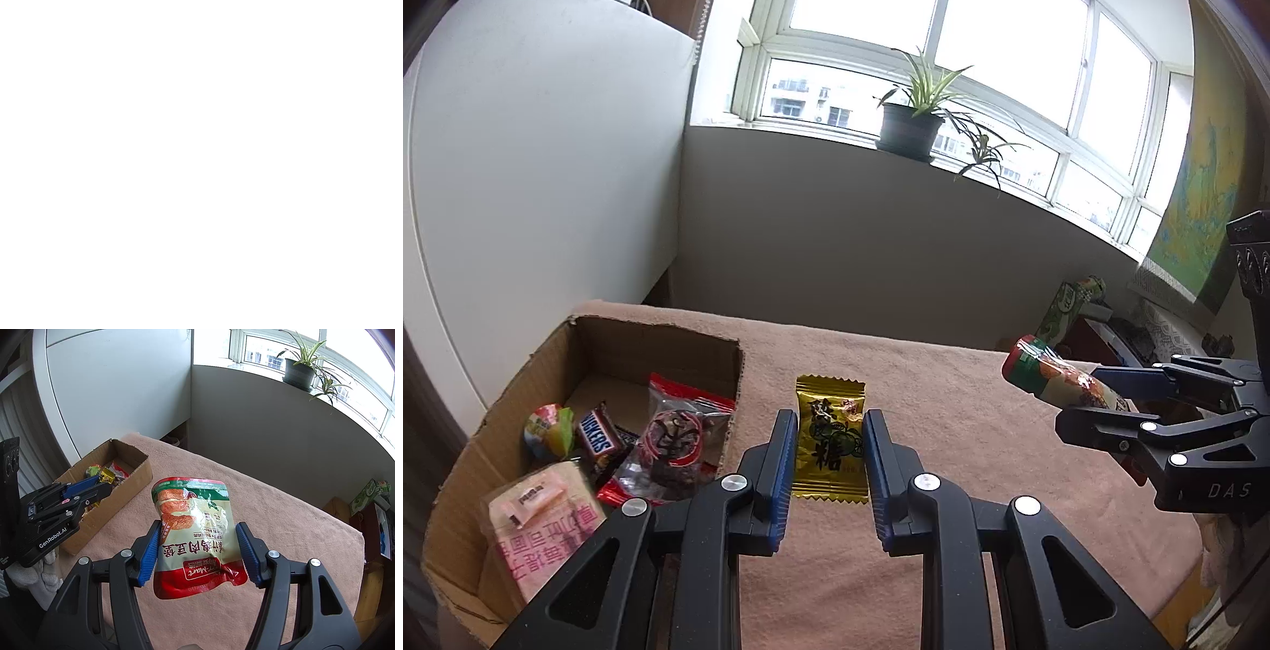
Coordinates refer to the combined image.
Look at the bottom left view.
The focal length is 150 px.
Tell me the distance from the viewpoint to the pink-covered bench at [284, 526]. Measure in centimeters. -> Around 26.0 cm.
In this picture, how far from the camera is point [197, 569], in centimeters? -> I'd estimate 8.7 cm.
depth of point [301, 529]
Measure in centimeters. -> I'd estimate 25.4 cm.
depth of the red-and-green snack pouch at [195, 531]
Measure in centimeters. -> 10.0 cm.
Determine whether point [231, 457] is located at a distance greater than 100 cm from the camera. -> no
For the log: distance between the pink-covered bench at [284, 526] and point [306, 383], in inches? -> About 23.0 in apart.
